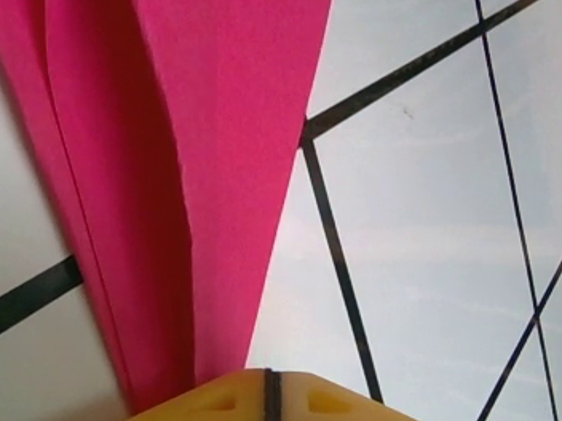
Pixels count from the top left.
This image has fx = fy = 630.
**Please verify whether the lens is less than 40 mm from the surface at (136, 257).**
nope

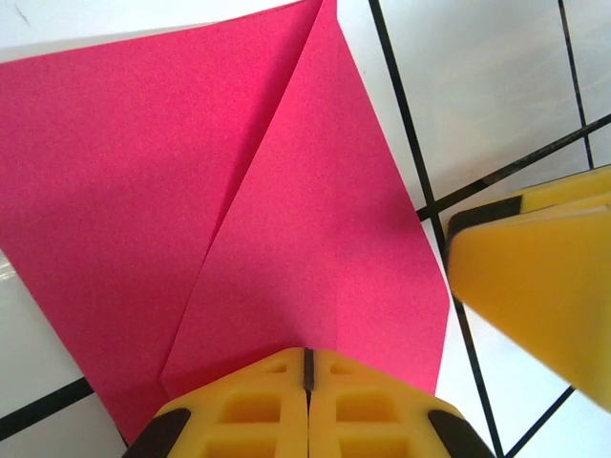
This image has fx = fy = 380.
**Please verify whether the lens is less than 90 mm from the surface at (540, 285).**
yep

